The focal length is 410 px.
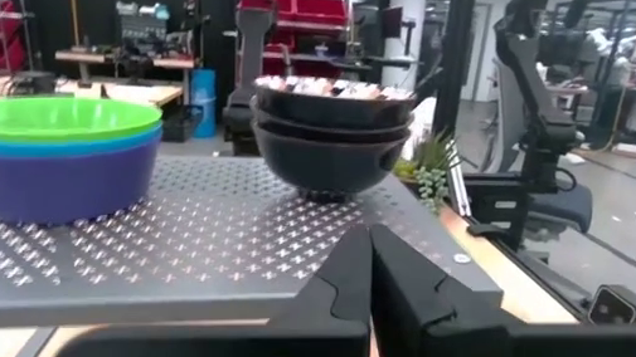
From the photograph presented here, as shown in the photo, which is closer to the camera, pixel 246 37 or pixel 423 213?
pixel 423 213

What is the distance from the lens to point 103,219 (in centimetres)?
25.8

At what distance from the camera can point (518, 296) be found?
465 mm

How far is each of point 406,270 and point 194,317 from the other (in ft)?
0.47

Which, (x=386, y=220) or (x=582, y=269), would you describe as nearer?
(x=386, y=220)

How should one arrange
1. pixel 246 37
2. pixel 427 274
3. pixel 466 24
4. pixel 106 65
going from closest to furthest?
pixel 427 274 < pixel 466 24 < pixel 246 37 < pixel 106 65

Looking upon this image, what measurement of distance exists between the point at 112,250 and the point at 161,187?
0.09 m

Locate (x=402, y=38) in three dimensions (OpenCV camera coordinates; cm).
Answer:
(91.2, -151.2, 434.1)

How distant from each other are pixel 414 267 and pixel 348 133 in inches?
7.01

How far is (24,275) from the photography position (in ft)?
0.65

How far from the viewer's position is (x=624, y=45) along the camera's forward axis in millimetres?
4038

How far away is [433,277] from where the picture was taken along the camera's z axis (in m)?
0.07

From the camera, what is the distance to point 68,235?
0.773ft

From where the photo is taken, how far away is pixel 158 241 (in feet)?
0.77

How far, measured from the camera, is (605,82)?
13.676 feet

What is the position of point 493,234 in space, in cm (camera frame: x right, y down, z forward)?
(27.2, 8.7, 62.2)

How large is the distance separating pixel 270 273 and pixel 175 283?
46 mm

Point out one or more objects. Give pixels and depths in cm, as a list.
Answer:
- bright blue bowl (54, 147): 21.9 cm
- navy bowl (47, 179): 22.6 cm
